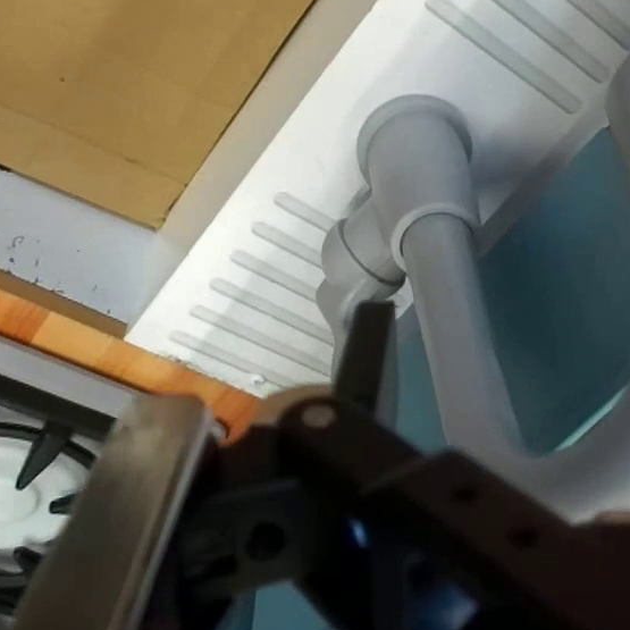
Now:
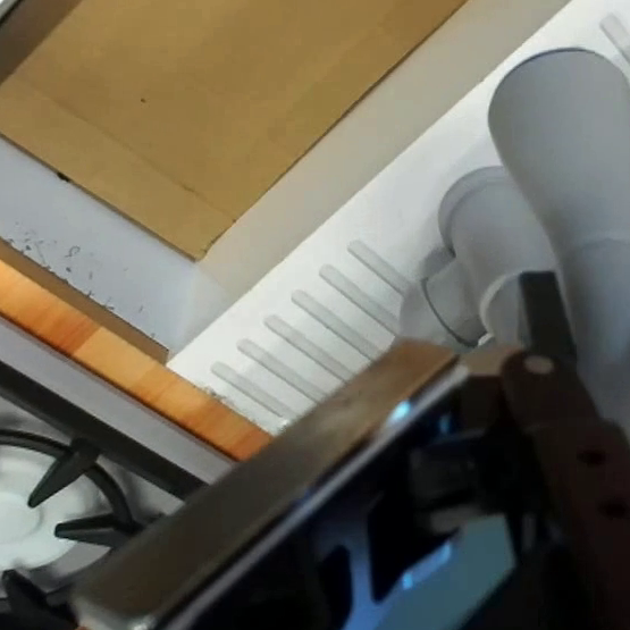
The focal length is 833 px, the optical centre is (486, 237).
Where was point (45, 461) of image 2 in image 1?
[25, 446]
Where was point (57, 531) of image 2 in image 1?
[52, 508]
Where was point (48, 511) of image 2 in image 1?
[43, 489]
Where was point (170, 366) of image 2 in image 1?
[129, 339]
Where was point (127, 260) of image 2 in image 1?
[80, 241]
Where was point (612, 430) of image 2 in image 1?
on the gripper
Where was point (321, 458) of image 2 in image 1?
on the gripper
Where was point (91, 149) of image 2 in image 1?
[23, 136]
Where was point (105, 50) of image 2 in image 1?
[10, 35]
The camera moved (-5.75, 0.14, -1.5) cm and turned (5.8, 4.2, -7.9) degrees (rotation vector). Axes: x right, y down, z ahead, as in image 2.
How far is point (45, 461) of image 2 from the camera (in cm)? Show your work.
In image 1: (25, 446)
Lens distortion: small
Corrected for the turn = (25, 446) rotated by (-5.8, -4.2, 7.9) degrees = (-106, 475)
Parallax in x = -106 - 45 = -151 px
Pixels from centre = -106 - 486 = -592 px
Depth = (focal length × move right - pixels from centre × move ahead) / parallax = (833 × (-5.75) - (-592) × (-1.5)) / (-151) = (-4789.75 - 888) / (-151) = -5677.75 / (-151) = 37.6 cm
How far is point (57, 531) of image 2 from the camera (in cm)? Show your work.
In image 1: (52, 508)
Lens distortion: small
Corrected for the turn = (52, 508) rotated by (-5.8, -4.2, 7.9) degrees = (-89, 546)
Parallax in x = -89 - 57 = -146 px
Pixels from centre = -89 - 486 = -575 px
Depth = (focal length × move right - pixels from centre × move ahead) / parallax = (833 × (-5.75) - (-575) × (-1.5)) / (-146) = (-4789.75 - 862.5) / (-146) = -5652.25 / (-146) = 38.7 cm
